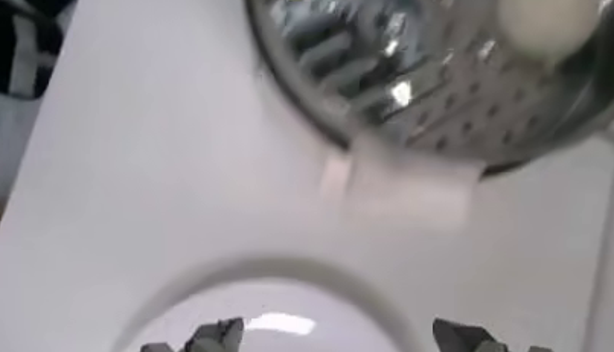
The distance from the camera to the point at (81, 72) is 19.9 inches.
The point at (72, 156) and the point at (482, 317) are 17.3 inches apart.
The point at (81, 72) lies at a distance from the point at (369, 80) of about 11.9 inches.
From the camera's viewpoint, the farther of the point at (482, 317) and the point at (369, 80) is the point at (482, 317).
